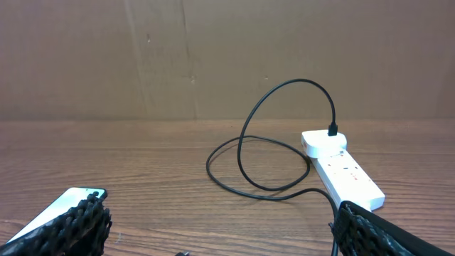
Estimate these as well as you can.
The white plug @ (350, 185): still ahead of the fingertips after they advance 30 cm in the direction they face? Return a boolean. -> false
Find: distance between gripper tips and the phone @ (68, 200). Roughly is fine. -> 38 cm
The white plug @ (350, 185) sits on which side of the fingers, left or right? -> right
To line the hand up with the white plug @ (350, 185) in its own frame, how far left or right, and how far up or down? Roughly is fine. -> 18 cm to the right, 14 cm down
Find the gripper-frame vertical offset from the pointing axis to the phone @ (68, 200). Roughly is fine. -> 19 cm down
